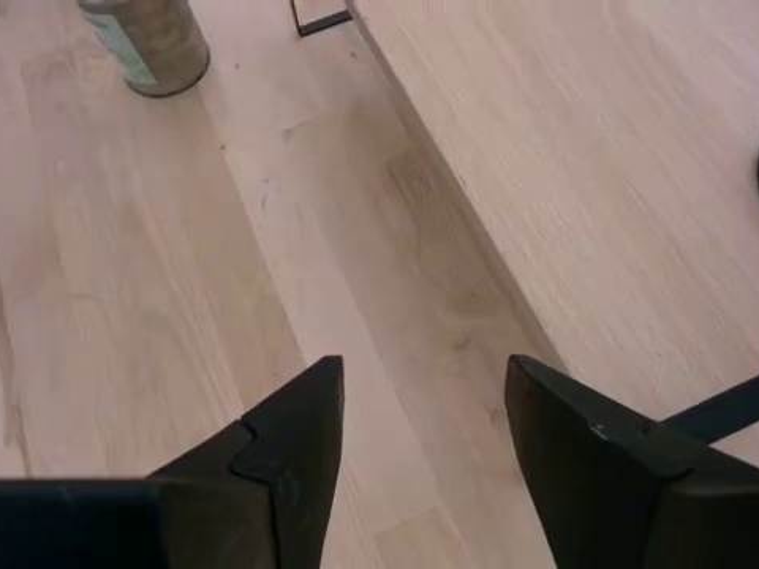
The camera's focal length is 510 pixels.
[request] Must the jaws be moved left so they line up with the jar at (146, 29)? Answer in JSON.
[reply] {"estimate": true}
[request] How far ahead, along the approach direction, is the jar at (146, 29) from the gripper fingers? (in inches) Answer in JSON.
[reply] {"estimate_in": 12.9}
